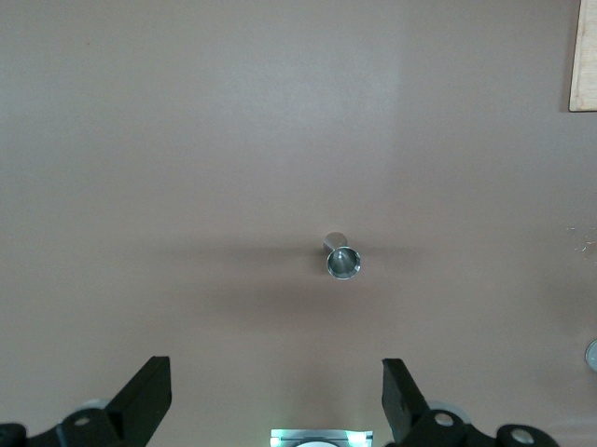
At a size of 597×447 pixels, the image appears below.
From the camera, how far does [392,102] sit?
1.874 ft

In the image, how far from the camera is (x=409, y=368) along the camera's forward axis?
0.671m

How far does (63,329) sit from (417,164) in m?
0.674

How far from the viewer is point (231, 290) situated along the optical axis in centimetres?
62.7

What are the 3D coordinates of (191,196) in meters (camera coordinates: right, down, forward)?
(-0.180, -0.051, 0.592)

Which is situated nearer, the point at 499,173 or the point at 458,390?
the point at 499,173

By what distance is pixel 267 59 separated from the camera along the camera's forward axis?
552 millimetres

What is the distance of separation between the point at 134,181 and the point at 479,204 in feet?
1.886

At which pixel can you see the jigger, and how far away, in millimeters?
(341,259), 518 millimeters

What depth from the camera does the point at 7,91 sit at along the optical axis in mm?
549

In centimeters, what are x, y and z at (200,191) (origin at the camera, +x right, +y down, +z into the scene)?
(-16.6, -5.9, 59.0)

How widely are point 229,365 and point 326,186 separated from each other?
0.368m

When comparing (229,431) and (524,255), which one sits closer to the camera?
(524,255)

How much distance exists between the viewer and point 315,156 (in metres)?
0.585

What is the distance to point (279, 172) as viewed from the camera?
0.588m

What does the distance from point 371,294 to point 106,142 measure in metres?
0.507

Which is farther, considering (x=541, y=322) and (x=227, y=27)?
(x=541, y=322)

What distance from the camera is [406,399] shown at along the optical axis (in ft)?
0.383
